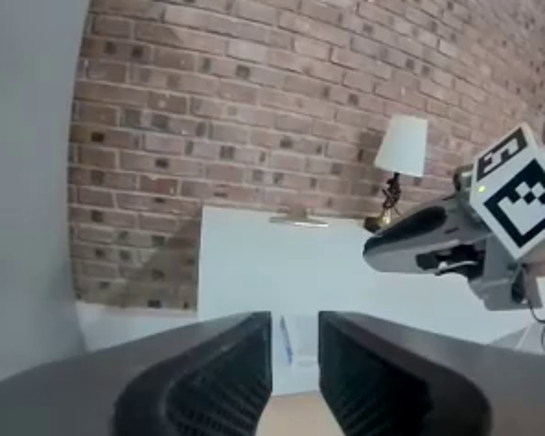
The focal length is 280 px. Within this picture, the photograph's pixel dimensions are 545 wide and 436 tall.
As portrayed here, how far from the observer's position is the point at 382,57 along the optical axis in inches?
30.11

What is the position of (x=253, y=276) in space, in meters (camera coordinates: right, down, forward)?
(-0.037, 0.114, 0.536)

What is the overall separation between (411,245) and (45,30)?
67.0 centimetres

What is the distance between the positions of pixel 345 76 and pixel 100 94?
71.8cm

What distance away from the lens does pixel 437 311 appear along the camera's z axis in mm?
499

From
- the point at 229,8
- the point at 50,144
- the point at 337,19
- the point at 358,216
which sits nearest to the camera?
the point at 50,144

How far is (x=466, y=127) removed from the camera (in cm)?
95.6

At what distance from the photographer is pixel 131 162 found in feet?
2.37

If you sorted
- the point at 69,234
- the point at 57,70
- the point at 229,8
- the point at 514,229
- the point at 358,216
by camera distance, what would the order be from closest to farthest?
the point at 514,229
the point at 57,70
the point at 229,8
the point at 69,234
the point at 358,216

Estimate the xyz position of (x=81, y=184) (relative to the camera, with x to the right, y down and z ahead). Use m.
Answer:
(-0.547, -0.079, 0.709)

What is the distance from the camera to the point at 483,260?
0.681ft

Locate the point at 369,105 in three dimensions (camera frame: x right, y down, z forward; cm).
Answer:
(31.8, -36.4, 82.1)

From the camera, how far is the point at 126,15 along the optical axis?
1.843 ft

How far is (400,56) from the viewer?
0.78 meters

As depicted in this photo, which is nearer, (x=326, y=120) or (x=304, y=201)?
(x=326, y=120)

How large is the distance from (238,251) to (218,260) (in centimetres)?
6.9

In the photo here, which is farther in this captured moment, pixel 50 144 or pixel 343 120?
pixel 343 120

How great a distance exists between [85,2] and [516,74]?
66.79 inches

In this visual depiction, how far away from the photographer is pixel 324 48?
717 mm

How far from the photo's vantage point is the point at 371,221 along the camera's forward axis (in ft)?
2.90

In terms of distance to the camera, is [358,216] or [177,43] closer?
[177,43]

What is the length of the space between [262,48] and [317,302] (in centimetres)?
66.2

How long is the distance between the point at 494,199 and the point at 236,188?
0.72m
